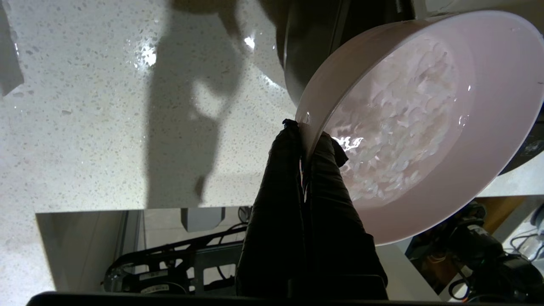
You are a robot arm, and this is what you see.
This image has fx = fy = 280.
The distance between the camera and the speckled countertop at pixel (85, 127) comes out to 0.312 m.
Point (109, 246) lies at roughly 1.007 m from the camera.
Between point (18, 185) and point (432, 164), the more distant from the lens is point (18, 185).
The distance of point (18, 185) from point (84, 132) is about 0.105 m.
In camera coordinates, point (178, 131) has a depth of 0.353 m.
The distance from the camera to point (84, 132) is 0.315 m.
